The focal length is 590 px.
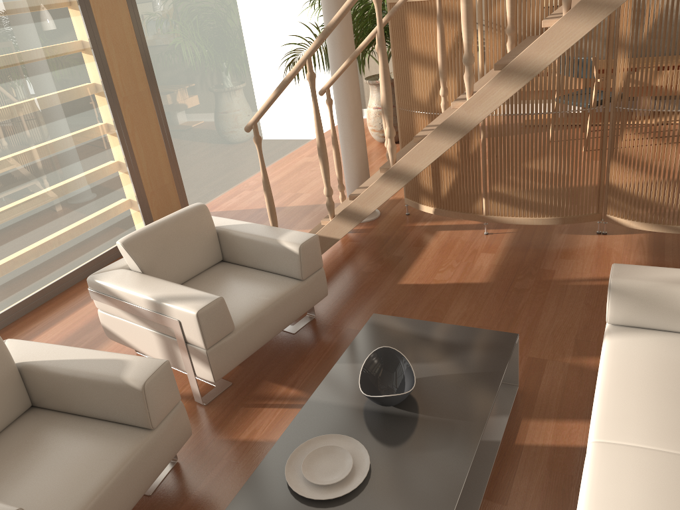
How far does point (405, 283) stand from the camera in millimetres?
3743

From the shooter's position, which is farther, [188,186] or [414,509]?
[188,186]

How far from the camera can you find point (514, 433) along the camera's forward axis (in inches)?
97.2

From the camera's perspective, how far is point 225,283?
3189 millimetres

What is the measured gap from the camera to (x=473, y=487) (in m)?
2.23

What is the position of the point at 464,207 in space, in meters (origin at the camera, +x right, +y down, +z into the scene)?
(0.90, -0.34, 4.25)

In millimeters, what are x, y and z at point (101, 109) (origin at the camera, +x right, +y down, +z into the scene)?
(-1812, -1110, 4483)

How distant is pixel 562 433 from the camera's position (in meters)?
2.44

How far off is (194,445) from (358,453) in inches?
37.4

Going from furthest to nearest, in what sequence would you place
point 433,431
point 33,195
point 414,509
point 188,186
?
point 188,186 → point 33,195 → point 433,431 → point 414,509

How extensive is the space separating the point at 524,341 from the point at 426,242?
54.1 inches

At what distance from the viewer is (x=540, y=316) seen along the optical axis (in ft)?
10.6

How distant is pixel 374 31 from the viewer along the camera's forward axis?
378 centimetres

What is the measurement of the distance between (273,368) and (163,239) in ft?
2.98

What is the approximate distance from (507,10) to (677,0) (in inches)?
34.6

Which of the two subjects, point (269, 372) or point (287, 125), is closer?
point (269, 372)

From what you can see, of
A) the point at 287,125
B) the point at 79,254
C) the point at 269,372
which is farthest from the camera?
the point at 287,125

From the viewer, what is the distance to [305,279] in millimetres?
3178

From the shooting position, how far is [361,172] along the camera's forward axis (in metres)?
4.61

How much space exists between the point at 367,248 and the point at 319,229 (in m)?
0.55

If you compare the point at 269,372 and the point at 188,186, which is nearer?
the point at 269,372

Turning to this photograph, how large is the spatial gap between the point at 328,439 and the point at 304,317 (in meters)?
1.42

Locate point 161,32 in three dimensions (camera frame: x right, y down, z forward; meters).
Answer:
(-1.51, -1.88, 4.97)
